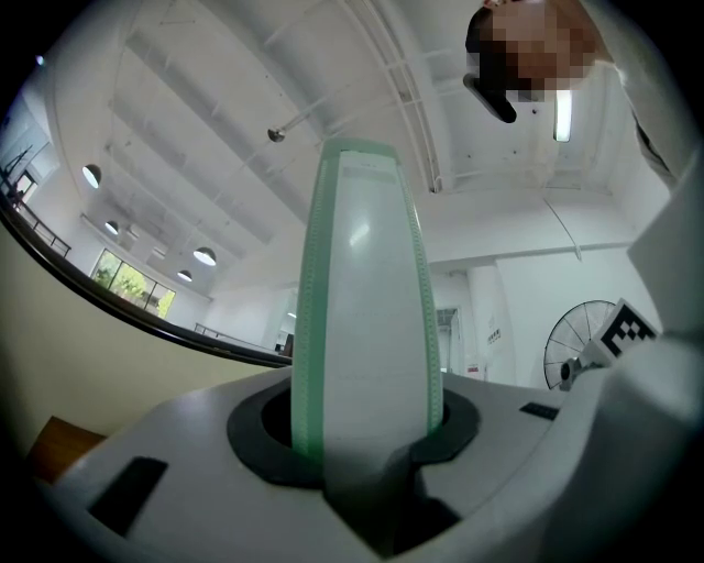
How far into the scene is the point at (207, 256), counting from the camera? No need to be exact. 2.6m from the camera.
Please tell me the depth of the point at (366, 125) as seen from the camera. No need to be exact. Roughly 1.7m.
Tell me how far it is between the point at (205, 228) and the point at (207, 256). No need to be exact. I get 1.7m.
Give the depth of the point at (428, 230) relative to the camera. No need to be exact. Depth: 1.9m.
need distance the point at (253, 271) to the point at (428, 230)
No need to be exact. Around 3.9m, point to point.
